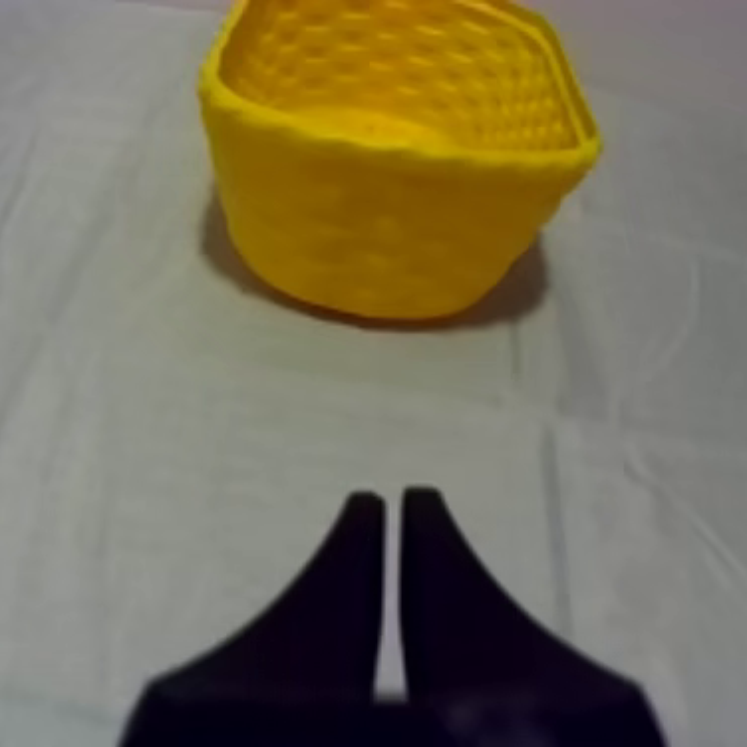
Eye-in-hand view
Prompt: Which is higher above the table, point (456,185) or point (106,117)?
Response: Point (456,185)

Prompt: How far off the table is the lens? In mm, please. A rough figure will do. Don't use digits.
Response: Two hundred fifty-eight millimetres

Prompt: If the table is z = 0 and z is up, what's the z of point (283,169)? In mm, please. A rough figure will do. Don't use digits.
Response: Eighty-four millimetres

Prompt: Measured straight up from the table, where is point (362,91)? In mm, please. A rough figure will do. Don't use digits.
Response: Twenty-one millimetres

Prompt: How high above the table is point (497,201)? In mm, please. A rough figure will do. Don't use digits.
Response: Eighty-five millimetres

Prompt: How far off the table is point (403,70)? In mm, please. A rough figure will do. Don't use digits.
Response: Forty millimetres

